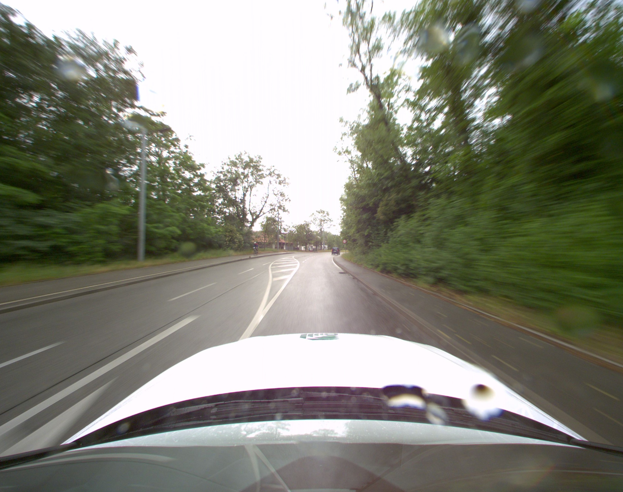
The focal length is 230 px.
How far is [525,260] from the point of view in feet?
14.7

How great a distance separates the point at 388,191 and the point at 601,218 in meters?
12.6

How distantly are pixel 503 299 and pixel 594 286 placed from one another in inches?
64.1

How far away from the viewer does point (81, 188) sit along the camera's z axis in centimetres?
1326

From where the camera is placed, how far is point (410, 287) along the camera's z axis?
25.3ft

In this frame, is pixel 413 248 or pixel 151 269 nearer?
pixel 413 248

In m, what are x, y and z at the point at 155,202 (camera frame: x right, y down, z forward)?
(-11.77, -3.04, 17.11)

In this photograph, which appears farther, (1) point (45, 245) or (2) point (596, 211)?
(1) point (45, 245)

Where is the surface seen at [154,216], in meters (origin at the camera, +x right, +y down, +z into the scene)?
(-11.16, -1.95, 16.14)

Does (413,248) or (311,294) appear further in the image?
(413,248)

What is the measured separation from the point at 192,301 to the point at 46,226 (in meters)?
10.2

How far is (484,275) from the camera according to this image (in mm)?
5237

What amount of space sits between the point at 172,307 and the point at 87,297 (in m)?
3.25

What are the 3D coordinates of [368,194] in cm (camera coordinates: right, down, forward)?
(390, -365, 1720)

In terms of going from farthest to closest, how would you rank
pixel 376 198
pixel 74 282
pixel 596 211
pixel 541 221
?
pixel 376 198 > pixel 74 282 > pixel 541 221 > pixel 596 211

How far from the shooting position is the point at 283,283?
9.68 metres

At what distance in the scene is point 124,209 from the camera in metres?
13.0

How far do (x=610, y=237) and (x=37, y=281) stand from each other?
1570cm

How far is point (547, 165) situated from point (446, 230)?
254cm

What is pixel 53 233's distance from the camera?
11.2 meters

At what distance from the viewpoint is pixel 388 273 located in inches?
440

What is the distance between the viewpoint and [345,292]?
7.74 meters

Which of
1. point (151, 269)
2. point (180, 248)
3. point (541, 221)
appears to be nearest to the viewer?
point (541, 221)
